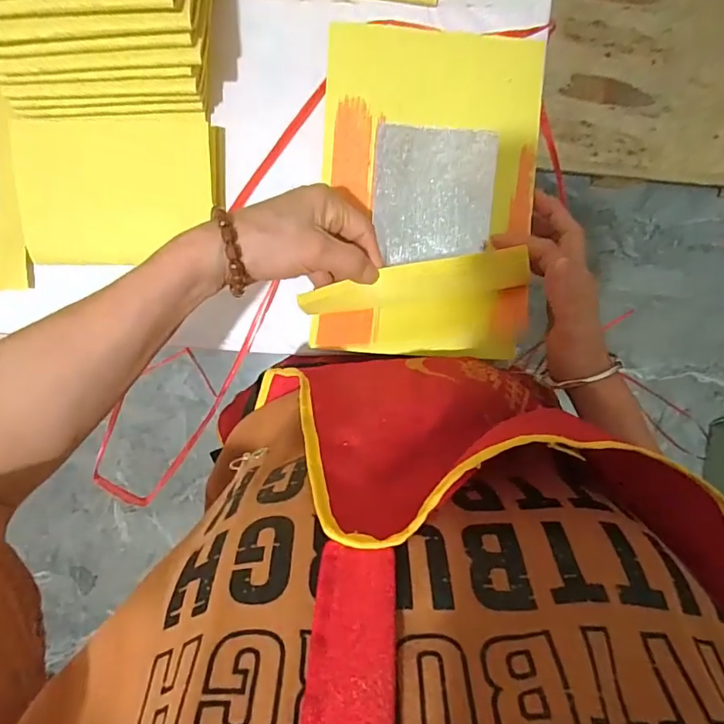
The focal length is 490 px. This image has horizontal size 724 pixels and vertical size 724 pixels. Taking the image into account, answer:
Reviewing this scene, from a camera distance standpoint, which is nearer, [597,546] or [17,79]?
[597,546]

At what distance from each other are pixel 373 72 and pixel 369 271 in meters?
0.148

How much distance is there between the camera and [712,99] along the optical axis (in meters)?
1.253

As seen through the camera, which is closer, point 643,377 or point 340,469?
point 340,469

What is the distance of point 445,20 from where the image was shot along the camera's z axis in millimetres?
410

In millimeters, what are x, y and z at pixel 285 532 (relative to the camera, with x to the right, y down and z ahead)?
(-28, 61, 176)

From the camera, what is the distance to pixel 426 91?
13.85 inches

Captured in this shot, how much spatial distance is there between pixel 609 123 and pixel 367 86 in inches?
42.59

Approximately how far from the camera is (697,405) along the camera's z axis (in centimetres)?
137.3

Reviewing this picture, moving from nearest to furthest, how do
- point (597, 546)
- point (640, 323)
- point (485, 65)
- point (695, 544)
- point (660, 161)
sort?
point (597, 546) < point (695, 544) < point (485, 65) < point (660, 161) < point (640, 323)

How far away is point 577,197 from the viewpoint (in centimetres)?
124.0

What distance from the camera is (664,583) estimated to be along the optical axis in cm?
16.7

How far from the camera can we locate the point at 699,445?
1.360 meters

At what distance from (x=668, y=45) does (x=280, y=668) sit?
1.500m

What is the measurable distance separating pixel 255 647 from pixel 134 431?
1388 mm

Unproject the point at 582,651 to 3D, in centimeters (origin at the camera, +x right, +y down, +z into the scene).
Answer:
(6.5, 8.5, 14.4)

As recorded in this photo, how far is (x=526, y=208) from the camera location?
1.180 ft

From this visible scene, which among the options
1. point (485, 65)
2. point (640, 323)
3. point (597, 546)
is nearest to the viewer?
point (597, 546)

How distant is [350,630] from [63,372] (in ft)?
0.655

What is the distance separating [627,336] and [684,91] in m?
0.613

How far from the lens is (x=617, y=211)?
4.301 feet

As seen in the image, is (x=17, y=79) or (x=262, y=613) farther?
(x=17, y=79)

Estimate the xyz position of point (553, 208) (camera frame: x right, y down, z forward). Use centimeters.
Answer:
(14.1, -11.3, 35.9)
